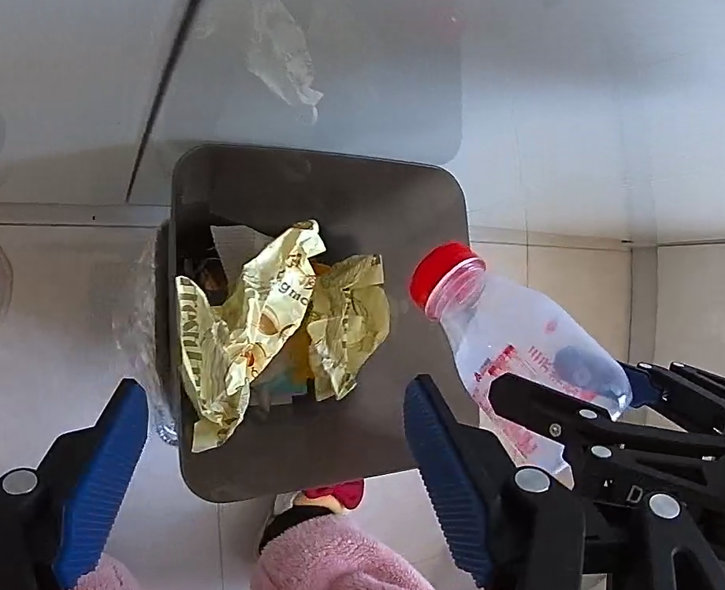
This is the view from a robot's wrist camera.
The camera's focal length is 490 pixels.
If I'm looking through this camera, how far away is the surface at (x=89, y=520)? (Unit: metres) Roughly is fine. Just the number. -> 0.07
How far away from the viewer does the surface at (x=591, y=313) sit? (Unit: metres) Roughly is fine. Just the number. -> 1.02
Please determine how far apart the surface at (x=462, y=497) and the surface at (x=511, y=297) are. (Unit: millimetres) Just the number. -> 143
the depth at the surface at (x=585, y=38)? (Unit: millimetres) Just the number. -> 128
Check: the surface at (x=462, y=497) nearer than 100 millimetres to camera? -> yes
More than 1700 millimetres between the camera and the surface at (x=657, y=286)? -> no
